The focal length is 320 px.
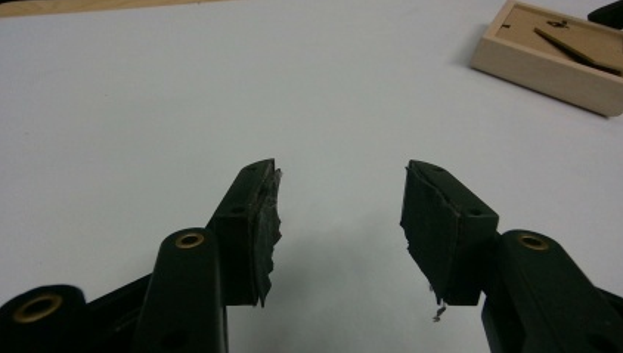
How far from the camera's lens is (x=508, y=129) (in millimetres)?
238

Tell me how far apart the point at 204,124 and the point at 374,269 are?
0.14m

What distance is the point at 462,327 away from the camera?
5.49 inches

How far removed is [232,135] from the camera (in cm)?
20.8

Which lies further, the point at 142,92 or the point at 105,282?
the point at 142,92

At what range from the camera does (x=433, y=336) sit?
5.36 inches

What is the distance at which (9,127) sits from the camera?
0.642 feet

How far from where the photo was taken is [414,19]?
354 millimetres

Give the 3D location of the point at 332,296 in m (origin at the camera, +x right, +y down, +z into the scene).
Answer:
(0.010, 0.054, 0.144)

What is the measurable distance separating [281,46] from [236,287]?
25.6 cm

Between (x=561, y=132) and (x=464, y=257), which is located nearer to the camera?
(x=464, y=257)

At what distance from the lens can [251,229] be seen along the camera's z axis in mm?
75

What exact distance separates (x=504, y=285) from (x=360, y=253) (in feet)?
0.31

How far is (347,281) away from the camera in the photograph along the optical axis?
0.15m

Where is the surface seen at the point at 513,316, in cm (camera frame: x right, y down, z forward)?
(4.2, 2.9, 6.6)

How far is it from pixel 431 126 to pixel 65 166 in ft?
0.77

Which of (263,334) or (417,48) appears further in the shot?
(417,48)

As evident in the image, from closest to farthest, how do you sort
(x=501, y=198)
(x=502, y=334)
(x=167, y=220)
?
(x=502, y=334) < (x=167, y=220) < (x=501, y=198)

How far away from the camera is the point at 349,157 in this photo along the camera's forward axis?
8.01 inches

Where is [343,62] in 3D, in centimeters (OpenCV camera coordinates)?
(2.8, -10.0, 28.0)

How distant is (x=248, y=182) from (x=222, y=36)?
0.25m

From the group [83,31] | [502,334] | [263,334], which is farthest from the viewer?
[83,31]

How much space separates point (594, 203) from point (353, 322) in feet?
0.56
